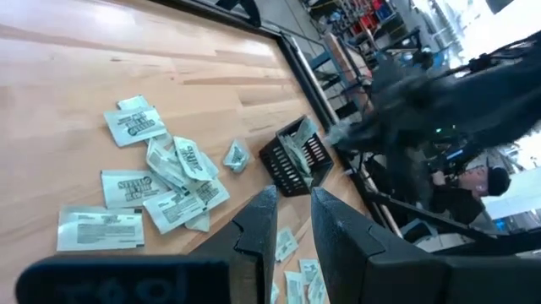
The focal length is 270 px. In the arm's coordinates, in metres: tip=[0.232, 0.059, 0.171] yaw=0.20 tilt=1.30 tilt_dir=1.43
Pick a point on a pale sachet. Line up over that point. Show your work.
Pale sachet: at (96, 228)
Spot straight below the gripper: (90, 297)
Gap right in the image ~ -0.018 m (measured parallel to the ground, though from here the point appears right of the landing spot)
Gap up in the image ~ 0.046 m
Image right, in the arm's axes = (cos(yaw), sin(yaw)) = (cos(0.20), sin(0.20)) = (0.980, 0.199)
Image up, in the arm's axes = (-sin(yaw), cos(yaw)) = (-0.199, 0.980)
Move = gap right * image right + gap up * image up = -0.018 * (0.980, 0.199) + 0.046 * (-0.199, 0.980) = (-0.027, 0.041) m
New position = tip + move = (0.232, 0.059) + (-0.027, 0.041) = (0.205, 0.100) m
Length of the move = sqrt((-0.027)**2 + 0.041**2) = 0.049 m
Lined up before the move (within 0.02 m)? 0.049 >= 0.02, so no
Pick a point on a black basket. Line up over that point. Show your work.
Black basket: at (286, 176)
Spot straight below the gripper: (90, 297)
Gap right in the image ~ 0.191 m
Gap up in the image ~ 0.216 m
Image right, in the arm's axes = (cos(yaw), sin(yaw)) = (cos(0.20), sin(0.20)) = (0.980, 0.199)
Image up, in the arm's axes = (-sin(yaw), cos(yaw)) = (-0.199, 0.980)
Move = gap right * image right + gap up * image up = 0.191 * (0.980, 0.199) + 0.216 * (-0.199, 0.980) = (0.144, 0.250) m
New position = tip + move = (0.232, 0.059) + (0.144, 0.250) = (0.376, 0.309) m
Length of the move = sqrt(0.144**2 + 0.250**2) = 0.289 m
Lined up before the move (within 0.02 m)? 0.289 >= 0.02, so no
